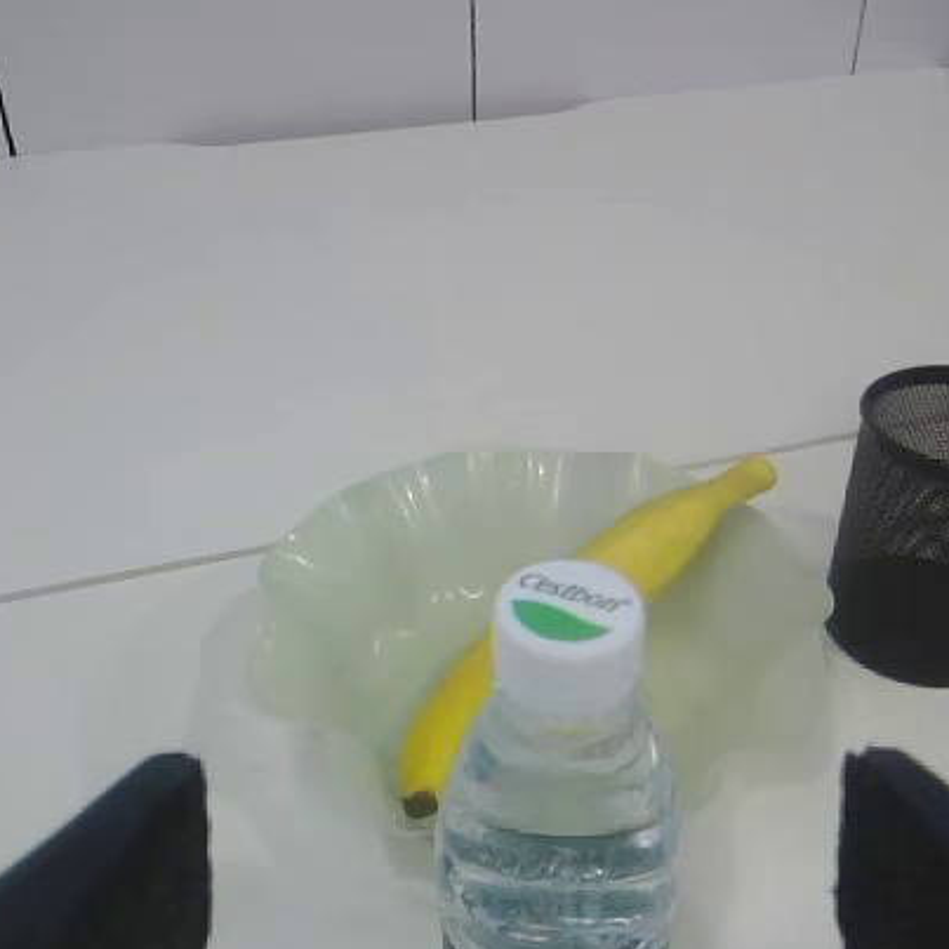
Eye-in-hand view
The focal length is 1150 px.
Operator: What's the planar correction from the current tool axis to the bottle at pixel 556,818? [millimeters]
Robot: To line the gripper up with the bottle at pixel 556,818 in its own frame, it should move 9 millimeters right and 77 millimeters down.
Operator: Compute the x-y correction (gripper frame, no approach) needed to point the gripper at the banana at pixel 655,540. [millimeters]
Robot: To center the banana at pixel 655,540 on the tool axis, the gripper moves 56 millimeters right and 98 millimeters down.
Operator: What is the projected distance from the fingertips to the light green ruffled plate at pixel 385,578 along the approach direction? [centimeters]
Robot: Moving straight along its axis, the tool tip reaches the level of the light green ruffled plate at pixel 385,578 after 34.0 centimeters.
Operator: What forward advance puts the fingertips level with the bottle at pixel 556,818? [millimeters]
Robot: The forward distance from the fingertips along the gripper's pointing direction to the bottle at pixel 556,818 is 112 millimeters.
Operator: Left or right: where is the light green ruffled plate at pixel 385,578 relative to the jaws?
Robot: For alignment with the light green ruffled plate at pixel 385,578, the direction of travel is left.
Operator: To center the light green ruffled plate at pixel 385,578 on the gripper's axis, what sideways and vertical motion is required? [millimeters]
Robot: The alignment correction needed for the light green ruffled plate at pixel 385,578 in the gripper frame is 54 millimeters left and 120 millimeters down.
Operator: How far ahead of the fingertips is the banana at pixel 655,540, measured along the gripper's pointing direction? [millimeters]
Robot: The gripper's remaining advance to be level with the banana at pixel 655,540 is 326 millimeters.
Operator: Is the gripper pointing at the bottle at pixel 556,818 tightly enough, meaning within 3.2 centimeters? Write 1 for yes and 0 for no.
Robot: 0
